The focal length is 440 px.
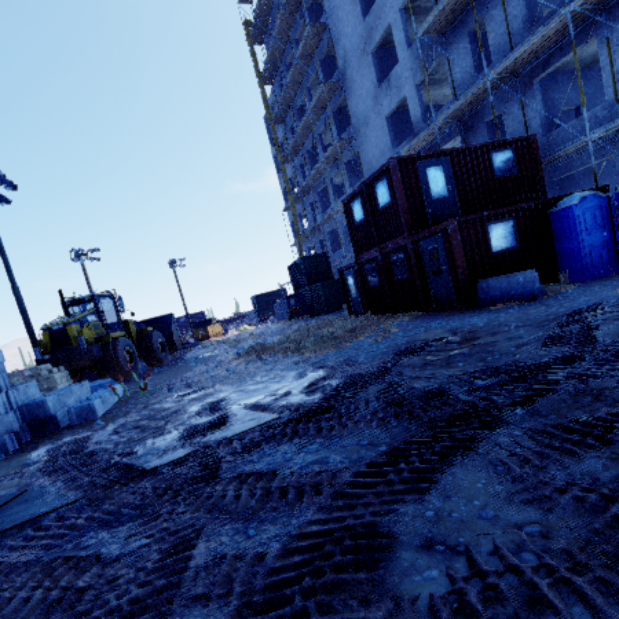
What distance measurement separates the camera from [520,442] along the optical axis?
3139 mm

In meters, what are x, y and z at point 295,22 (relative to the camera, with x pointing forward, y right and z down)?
(40.08, -1.02, -23.67)

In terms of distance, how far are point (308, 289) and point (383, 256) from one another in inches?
811

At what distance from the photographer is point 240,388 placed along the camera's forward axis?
359 inches

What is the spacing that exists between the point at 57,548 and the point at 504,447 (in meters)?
3.77

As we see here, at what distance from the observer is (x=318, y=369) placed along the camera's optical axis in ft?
29.3

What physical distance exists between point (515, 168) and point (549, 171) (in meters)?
3.54

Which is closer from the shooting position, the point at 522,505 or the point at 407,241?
the point at 522,505

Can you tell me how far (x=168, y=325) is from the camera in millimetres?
27179

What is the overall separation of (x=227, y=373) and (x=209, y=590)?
33.6 ft

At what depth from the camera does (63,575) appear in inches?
117

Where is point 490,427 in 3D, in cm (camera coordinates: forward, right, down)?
(354, 153, 101)

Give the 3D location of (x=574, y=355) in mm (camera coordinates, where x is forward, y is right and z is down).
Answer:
(5023, 3167, 568)

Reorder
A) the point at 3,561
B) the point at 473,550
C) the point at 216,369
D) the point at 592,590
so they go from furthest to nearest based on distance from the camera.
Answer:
the point at 216,369
the point at 3,561
the point at 473,550
the point at 592,590

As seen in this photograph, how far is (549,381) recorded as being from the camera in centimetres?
435

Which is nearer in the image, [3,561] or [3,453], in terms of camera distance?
[3,561]

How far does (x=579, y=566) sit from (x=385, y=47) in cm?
3437

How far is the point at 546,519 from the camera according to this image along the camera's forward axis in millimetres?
2176

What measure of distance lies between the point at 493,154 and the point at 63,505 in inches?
645

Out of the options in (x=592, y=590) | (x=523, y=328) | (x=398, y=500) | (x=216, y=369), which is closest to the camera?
(x=592, y=590)

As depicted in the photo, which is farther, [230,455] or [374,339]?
[374,339]

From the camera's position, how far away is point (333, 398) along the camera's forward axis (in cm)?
637

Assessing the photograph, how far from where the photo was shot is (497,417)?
3771mm
